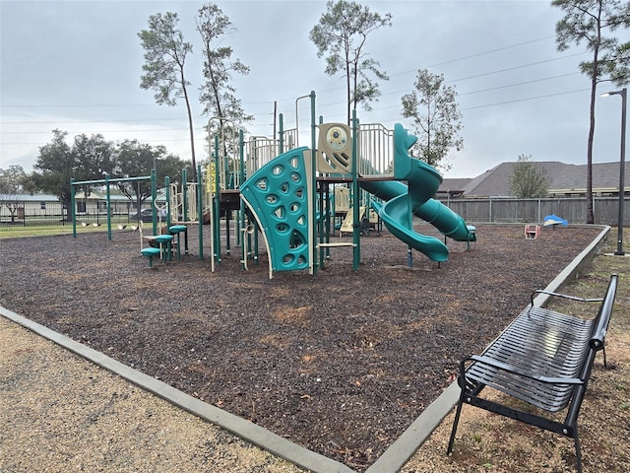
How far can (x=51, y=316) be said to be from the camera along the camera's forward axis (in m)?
5.36

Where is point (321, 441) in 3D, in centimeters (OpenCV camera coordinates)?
(4, 128, 246)

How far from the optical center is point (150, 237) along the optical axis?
975cm

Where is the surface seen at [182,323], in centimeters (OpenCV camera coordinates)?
(-165, 109, 492)

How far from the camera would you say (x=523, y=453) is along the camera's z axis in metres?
2.30

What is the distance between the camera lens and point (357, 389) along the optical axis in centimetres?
312

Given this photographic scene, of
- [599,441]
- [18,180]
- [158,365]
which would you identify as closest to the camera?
[599,441]

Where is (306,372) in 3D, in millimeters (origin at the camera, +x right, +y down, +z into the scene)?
(-73, 1190, 3443)

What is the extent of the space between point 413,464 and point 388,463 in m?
0.15

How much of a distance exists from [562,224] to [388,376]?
20449mm

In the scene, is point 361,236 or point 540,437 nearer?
point 540,437

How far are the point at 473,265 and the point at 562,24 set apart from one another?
21637mm

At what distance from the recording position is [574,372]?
2.50 m

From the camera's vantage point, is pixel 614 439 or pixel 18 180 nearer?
pixel 614 439

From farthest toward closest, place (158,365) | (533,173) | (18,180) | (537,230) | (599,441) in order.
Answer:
(18,180) > (533,173) > (537,230) > (158,365) > (599,441)

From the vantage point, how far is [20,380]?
3.39 meters

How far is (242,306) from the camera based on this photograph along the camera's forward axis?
563 centimetres

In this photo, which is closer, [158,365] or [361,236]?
[158,365]

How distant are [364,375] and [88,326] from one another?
11.8ft

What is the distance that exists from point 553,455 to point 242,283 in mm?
5690

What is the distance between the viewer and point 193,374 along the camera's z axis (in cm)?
347

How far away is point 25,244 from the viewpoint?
14.9m

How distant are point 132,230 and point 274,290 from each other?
17.4 m
